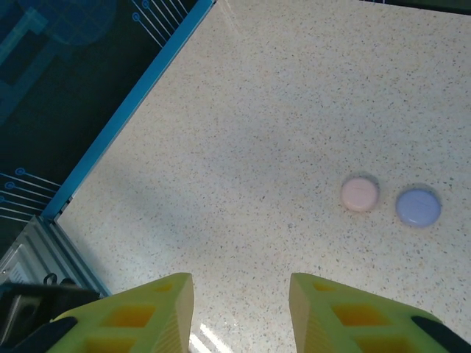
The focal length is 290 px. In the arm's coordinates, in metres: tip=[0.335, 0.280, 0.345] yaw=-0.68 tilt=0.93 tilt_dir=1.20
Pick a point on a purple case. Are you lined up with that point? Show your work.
Purple case: pixel (418, 207)
Spot straight below the gripper: (336, 299)
Gap right in the image: about 0.115 m
Gap up in the image: about 0.104 m
Image right, in the arm's axes = (cos(yaw), sin(yaw)) = (cos(-0.68), sin(-0.68)) = (0.778, -0.629)
Image up, in the arm's axes = (-sin(yaw), cos(yaw)) = (0.629, 0.778)
Move = gap right * image right + gap up * image up = 0.115 * (0.778, -0.629) + 0.104 * (0.629, 0.778) = (0.155, 0.009) m
New position = tip + move = (0.335, 0.280) + (0.155, 0.009) = (0.490, 0.289) m
Distance to move = sqrt(0.155^2 + 0.009^2) = 0.155 m
Lined up (within 0.02 m)? 0.155 >= 0.02, so no
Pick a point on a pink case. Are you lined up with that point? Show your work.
Pink case: pixel (360, 194)
Spot straight below the gripper: (336, 299)
Gap right in the image: about 0.051 m
Gap up in the image: about 0.131 m
Image right, in the arm's axes = (cos(yaw), sin(yaw)) = (cos(-0.68), sin(-0.68)) = (0.778, -0.629)
Image up, in the arm's axes = (-sin(yaw), cos(yaw)) = (0.629, 0.778)
Move = gap right * image right + gap up * image up = 0.051 * (0.778, -0.629) + 0.131 * (0.629, 0.778) = (0.122, 0.070) m
New position = tip + move = (0.335, 0.280) + (0.122, 0.070) = (0.457, 0.350) m
Distance to move = sqrt(0.122^2 + 0.070^2) = 0.141 m
Lined up (within 0.02 m)? 0.141 >= 0.02, so no
